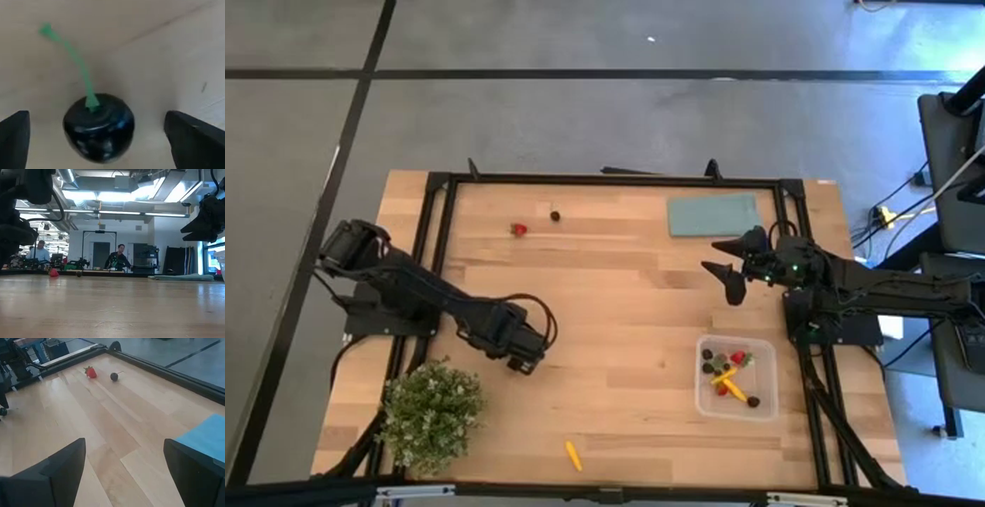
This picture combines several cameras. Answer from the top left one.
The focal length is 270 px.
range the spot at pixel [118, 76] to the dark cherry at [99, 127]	21 millimeters.
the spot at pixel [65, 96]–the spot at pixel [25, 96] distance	17 millimeters.
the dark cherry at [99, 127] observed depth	103 millimeters.
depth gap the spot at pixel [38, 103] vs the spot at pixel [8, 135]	28 millimeters.
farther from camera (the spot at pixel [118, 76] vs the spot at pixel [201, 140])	The spot at pixel [118, 76].
